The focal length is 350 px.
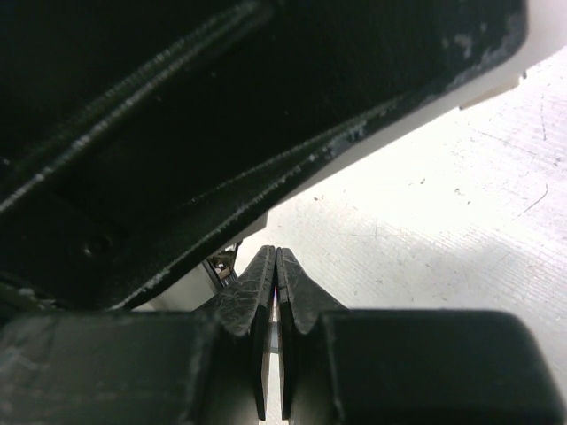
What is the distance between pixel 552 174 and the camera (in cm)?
20.7

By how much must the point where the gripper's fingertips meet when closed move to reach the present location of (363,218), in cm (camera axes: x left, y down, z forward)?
(-6.5, -1.3, 11.7)

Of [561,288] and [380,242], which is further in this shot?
[380,242]

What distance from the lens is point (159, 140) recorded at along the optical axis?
0.168 feet

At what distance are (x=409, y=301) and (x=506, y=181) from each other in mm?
99

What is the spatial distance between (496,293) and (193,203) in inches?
8.41

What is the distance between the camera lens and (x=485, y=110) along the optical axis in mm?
237

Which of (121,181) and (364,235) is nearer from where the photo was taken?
(121,181)

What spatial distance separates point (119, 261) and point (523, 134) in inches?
9.85

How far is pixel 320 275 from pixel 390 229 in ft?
0.212

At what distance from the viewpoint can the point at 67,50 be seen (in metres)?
0.042

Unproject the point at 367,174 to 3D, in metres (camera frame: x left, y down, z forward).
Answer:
(-0.067, -0.029, 0.274)

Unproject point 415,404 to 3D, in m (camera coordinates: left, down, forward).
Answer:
(-0.011, 0.016, 0.029)

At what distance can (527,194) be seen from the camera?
0.695 feet

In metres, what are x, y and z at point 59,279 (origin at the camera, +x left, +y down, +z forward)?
(0.034, 0.011, 0.053)

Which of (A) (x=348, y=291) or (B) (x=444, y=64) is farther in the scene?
(A) (x=348, y=291)

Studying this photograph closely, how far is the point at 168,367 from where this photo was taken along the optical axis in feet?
0.100

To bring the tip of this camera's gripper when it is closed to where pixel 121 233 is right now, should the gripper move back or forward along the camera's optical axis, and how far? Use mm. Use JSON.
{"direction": "back", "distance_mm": 87}

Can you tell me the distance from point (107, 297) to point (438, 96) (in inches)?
2.44

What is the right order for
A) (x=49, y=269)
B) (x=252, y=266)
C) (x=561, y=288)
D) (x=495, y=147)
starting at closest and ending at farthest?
(x=49, y=269), (x=252, y=266), (x=561, y=288), (x=495, y=147)

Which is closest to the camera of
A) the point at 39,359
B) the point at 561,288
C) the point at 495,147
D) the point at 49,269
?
the point at 39,359

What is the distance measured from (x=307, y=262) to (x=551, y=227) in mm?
162

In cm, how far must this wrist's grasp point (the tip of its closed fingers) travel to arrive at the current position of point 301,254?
14.1

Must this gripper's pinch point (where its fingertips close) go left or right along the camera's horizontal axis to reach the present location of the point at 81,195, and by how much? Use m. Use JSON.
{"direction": "left", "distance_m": 0.030}

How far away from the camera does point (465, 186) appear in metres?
0.232

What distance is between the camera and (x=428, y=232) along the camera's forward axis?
23.8 cm

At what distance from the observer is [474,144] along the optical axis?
23.6 centimetres
